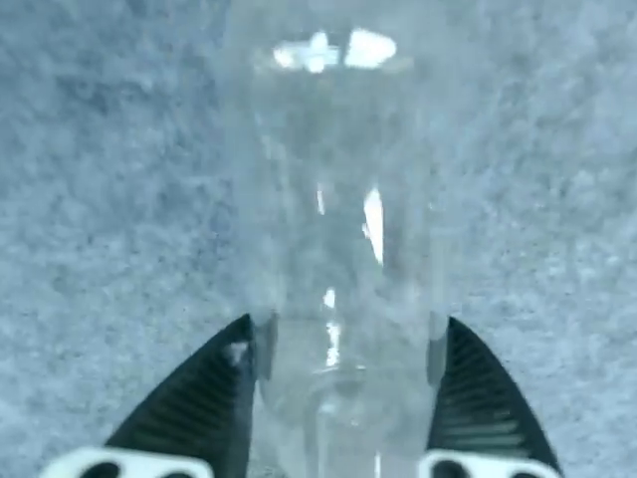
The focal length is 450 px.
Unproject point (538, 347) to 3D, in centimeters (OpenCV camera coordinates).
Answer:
(6.3, 3.2, 13.5)

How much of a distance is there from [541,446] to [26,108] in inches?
5.39

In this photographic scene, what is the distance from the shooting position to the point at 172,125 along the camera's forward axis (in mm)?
112

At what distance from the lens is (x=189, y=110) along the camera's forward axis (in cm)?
11.1

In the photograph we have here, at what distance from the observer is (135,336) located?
0.463 ft

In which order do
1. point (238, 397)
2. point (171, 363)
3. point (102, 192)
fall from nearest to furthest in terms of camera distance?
point (238, 397) → point (102, 192) → point (171, 363)

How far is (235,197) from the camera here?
120mm

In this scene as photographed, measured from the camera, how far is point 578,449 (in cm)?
15.1

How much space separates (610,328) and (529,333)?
2.3 cm

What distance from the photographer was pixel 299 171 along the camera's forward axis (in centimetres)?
11.6

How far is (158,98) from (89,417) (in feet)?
0.38

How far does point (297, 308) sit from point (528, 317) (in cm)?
6.7

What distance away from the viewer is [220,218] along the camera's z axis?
4.83 inches

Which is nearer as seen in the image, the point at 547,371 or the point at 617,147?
the point at 617,147

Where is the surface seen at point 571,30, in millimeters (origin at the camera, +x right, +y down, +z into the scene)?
(54, -46, 99)

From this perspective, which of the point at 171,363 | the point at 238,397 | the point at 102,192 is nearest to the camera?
the point at 238,397

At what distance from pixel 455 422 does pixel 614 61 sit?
0.09m

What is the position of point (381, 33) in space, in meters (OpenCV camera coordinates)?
(0.012, -0.047, 0.102)

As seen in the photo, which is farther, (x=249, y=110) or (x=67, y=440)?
(x=67, y=440)

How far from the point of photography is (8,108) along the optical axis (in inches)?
4.43

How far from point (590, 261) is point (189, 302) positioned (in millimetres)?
114

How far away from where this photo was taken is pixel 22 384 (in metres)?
0.15

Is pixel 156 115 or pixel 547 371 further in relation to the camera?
pixel 547 371
